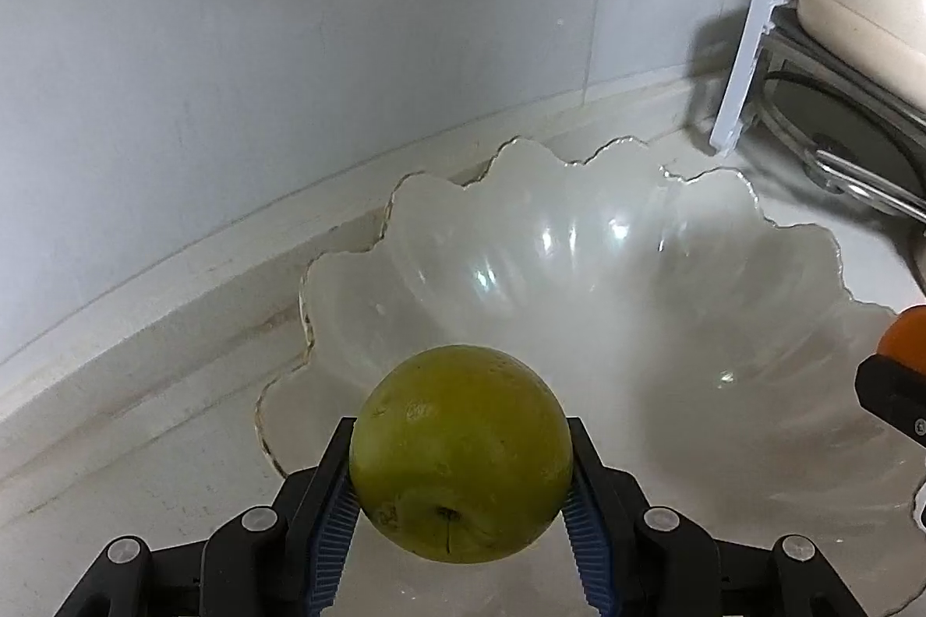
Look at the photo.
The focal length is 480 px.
**Question:** From which side should air be blown at the white scalloped bowl near <705, 337> to move it toward the photo's middle, left or right?
**Answer:** right

**Question:** Suppose the white scalloped bowl near <705, 337> and a cup placed at the exact middle of the image trade positions. Which way does the white scalloped bowl near <705, 337> travel, left or right?
**Answer:** left

